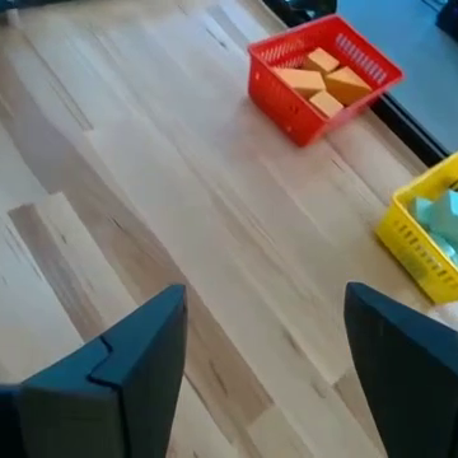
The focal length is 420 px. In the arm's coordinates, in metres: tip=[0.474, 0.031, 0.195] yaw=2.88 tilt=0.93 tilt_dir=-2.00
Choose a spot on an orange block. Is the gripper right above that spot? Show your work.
Orange block: at (346, 87)
Going straight down, the gripper lands at: (181, 412)
Gap right in the image ~ 0.159 m
Gap up in the image ~ 0.335 m
Image right, in the arm's axes = (cos(yaw), sin(yaw)) = (cos(2.88), sin(2.88)) = (-0.966, 0.259)
Image up, in the arm's axes = (-sin(yaw), cos(yaw)) = (-0.259, -0.966)
Move = gap right * image right + gap up * image up = 0.159 * (-0.966, 0.259) + 0.335 * (-0.259, -0.966) = (-0.240, -0.282) m
Goal = tip + move = (0.474, 0.031) + (-0.240, -0.282) = (0.234, -0.251) m
Distance to move = sqrt((-0.240)**2 + (-0.282)**2) = 0.370 m
Lined up (within 0.02 m)? 0.370 >= 0.02, so no
